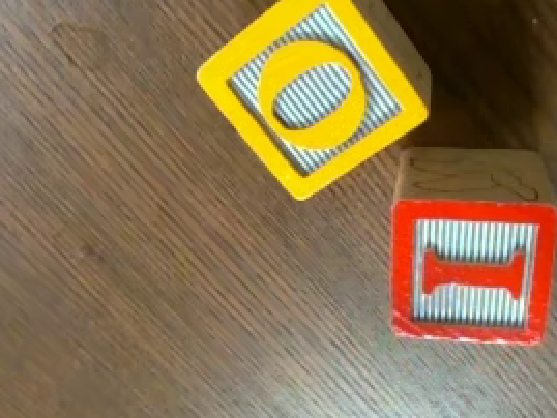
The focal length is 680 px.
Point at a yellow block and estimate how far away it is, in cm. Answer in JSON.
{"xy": [353, 40], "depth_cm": 11.3}
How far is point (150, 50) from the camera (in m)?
0.150
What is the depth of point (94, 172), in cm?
16.5
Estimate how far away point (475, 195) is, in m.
0.123
